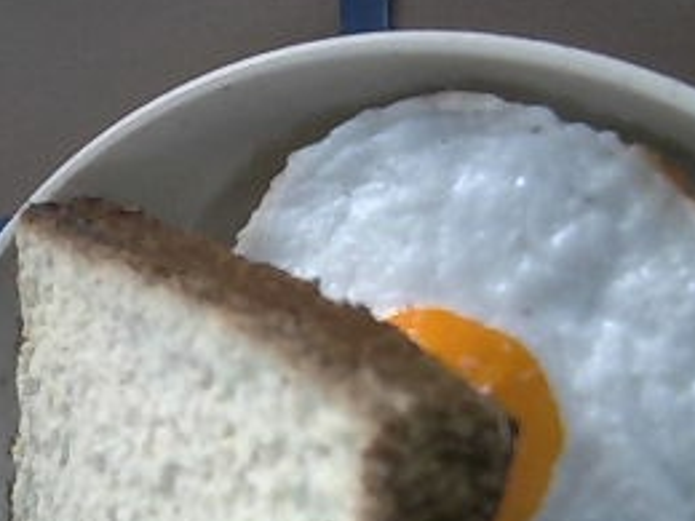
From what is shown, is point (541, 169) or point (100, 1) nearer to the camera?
point (541, 169)

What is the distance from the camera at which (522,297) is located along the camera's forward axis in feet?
0.59

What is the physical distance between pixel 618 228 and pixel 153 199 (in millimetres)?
79

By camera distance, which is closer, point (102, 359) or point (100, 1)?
point (102, 359)

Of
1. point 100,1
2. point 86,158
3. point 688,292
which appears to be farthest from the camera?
point 100,1

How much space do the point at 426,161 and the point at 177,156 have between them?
0.148 feet

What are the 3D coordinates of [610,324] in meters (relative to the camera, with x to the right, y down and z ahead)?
(0.035, 0.009, 0.175)

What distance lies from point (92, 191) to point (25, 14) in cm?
5.3

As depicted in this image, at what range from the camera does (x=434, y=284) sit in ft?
0.60

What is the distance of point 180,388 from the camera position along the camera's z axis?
5.81 inches

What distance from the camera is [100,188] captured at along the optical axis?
0.687 ft

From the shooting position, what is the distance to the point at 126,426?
0.16 metres

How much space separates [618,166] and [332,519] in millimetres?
75

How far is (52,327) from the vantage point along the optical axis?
174 millimetres

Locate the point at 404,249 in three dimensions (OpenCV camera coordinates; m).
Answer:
(0.008, -0.001, 0.187)

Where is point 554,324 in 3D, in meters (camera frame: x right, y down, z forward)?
(0.028, 0.009, 0.177)

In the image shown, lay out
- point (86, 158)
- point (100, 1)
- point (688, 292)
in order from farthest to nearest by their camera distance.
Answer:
point (100, 1), point (86, 158), point (688, 292)

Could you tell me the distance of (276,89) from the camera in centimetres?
19.7

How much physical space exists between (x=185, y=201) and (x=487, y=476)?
103 millimetres

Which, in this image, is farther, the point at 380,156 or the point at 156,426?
the point at 380,156

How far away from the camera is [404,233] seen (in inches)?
7.37

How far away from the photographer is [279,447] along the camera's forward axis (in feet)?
0.43

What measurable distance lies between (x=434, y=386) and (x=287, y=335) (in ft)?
0.06
